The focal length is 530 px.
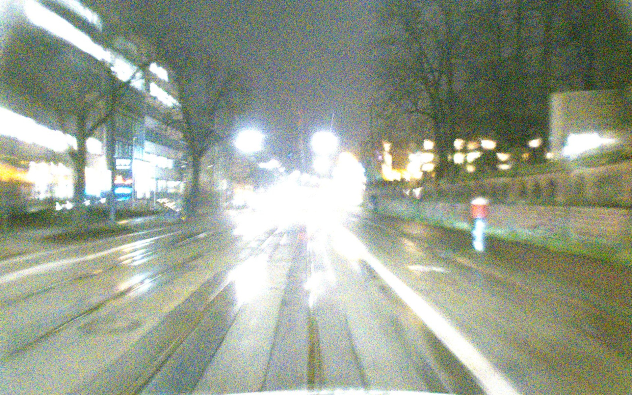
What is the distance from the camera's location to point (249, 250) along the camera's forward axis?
51.9 ft

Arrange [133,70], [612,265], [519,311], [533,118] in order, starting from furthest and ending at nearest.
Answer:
[533,118]
[133,70]
[612,265]
[519,311]

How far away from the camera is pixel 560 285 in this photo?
8.94 meters

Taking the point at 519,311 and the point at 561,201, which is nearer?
the point at 519,311

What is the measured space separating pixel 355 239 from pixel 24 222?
2029 cm

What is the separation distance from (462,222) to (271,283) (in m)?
15.0

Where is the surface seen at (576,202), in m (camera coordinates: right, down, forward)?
(6.27, 0.20, 13.07)

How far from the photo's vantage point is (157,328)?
633cm

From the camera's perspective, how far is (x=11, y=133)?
3501 cm

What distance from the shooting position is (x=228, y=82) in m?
43.4

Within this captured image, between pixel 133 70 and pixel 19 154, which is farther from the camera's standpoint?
pixel 19 154

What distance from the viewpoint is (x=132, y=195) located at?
5229 cm

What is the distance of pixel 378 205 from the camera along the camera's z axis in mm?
46734

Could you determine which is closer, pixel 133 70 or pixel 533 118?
pixel 133 70

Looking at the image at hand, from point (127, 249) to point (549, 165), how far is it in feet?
41.2

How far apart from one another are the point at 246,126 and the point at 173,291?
32.2m

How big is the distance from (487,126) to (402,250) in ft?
52.9

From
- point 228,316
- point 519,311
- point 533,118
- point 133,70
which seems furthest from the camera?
point 533,118

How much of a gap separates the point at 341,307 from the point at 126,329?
2806 millimetres

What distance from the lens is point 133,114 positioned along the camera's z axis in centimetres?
2419

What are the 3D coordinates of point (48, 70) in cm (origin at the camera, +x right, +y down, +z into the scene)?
(-1045, -451, 2038)

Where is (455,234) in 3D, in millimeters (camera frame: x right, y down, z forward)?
(4956, 1422, 19590)

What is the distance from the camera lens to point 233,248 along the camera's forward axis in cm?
1539
